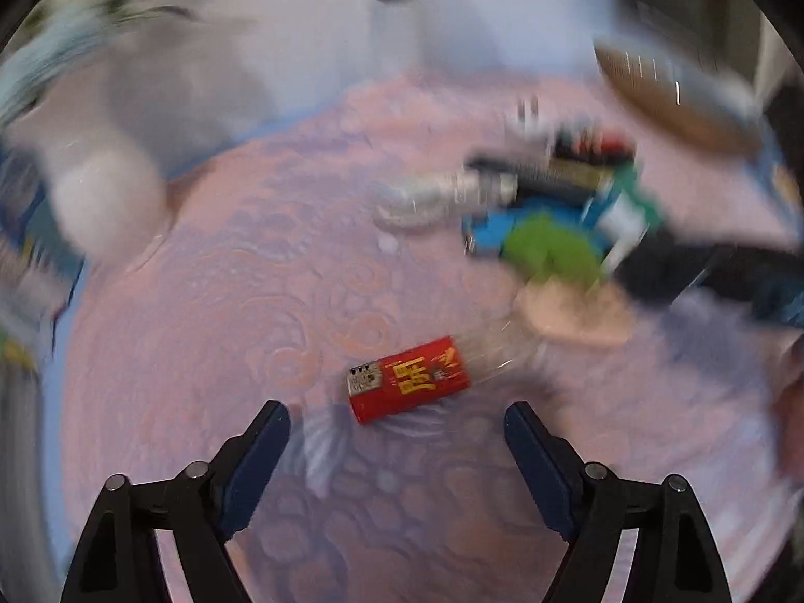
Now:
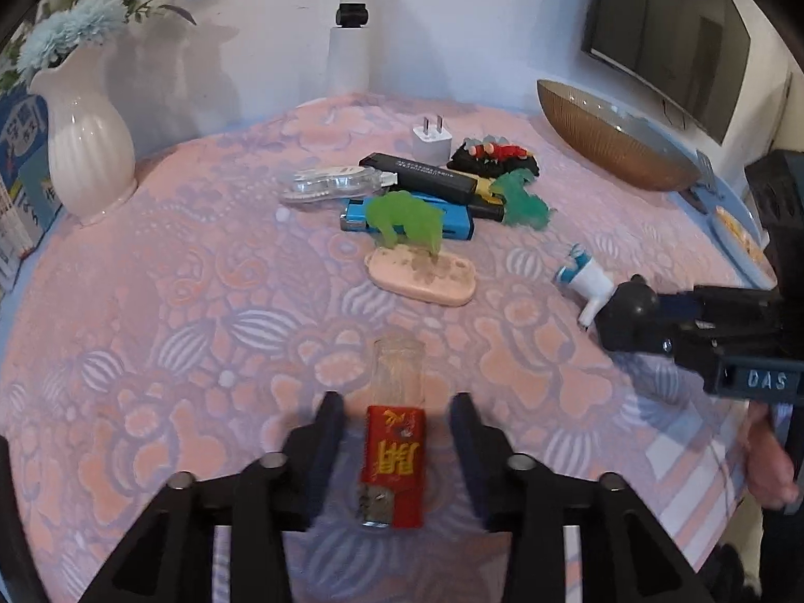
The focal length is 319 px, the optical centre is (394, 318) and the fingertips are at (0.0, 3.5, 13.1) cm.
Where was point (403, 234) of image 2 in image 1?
[553, 265]
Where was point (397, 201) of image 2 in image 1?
[548, 229]
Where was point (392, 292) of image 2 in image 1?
[555, 343]
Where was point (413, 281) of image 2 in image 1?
[578, 326]
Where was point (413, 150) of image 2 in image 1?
[506, 140]
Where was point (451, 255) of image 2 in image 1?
[605, 285]
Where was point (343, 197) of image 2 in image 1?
[460, 213]
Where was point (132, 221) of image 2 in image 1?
[182, 267]
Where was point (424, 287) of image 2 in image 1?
[589, 333]
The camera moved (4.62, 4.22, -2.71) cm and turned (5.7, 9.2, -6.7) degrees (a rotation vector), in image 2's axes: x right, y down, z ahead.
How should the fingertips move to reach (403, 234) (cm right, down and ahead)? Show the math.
In image 1: (553, 265)
Lens distortion: too large to triangulate
Depth by eye ≈ 16.8 cm
Right of the camera = (x - centre x) × depth / focal length = (403 - 394) × 16.8 / 319 = 0.5 cm
Down from the camera = (y - centre y) × depth / focal length = (234 - 318) × 16.8 / 319 = -4.4 cm
From the fingertips = (right, down, depth) - fingertips = (0.5, -4.4, 16.8) - (0.0, 3.5, 13.1) = (0.5, -7.9, 3.7) cm
Between the fingers? no
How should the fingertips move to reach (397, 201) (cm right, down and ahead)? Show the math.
In image 1: (548, 229)
Lens distortion: too large to triangulate
Depth by eye ≈ 16.1 cm
Right of the camera ≈ 0.2 cm
Down from the camera ≈ -6.2 cm
From the fingertips = (right, down, depth) - fingertips = (0.2, -6.2, 16.1) - (0.0, 3.5, 13.1) = (0.2, -9.7, 3.0) cm
Between the fingers? no
